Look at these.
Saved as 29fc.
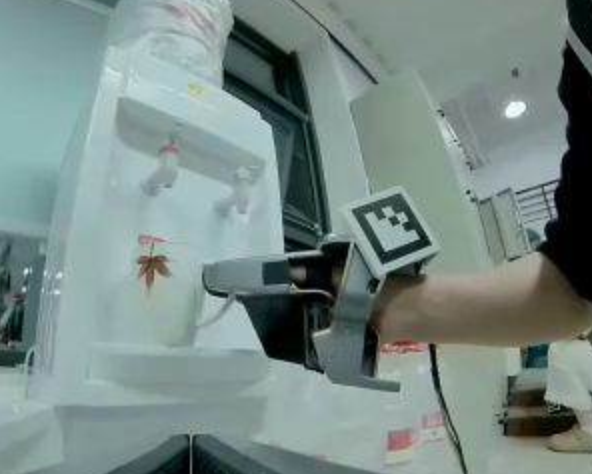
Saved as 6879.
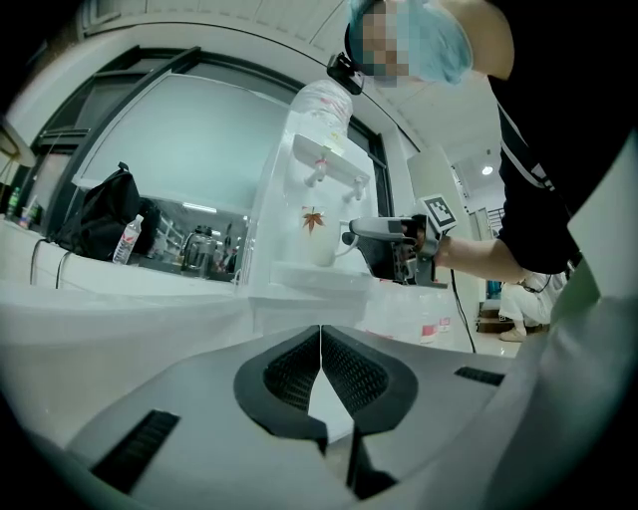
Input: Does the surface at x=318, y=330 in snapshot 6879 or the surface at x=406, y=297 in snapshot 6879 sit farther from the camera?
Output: surface at x=406, y=297 in snapshot 6879
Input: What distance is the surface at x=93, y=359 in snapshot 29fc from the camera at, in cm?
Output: 20.4
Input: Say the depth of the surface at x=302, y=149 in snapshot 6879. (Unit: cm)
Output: 32.5
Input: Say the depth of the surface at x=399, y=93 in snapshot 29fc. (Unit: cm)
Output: 171.2
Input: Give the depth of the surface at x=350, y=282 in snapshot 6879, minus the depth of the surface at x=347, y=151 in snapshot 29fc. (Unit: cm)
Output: -155.3
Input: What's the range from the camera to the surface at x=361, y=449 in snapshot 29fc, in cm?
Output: 65.5
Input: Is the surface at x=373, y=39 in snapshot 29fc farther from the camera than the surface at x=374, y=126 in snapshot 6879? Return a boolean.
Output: True
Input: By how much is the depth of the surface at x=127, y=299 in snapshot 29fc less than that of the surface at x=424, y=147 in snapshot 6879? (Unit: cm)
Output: 181.5
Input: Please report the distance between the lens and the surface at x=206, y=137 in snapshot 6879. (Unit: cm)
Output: 73.5
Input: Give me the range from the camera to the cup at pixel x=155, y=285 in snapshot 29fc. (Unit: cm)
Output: 24.1
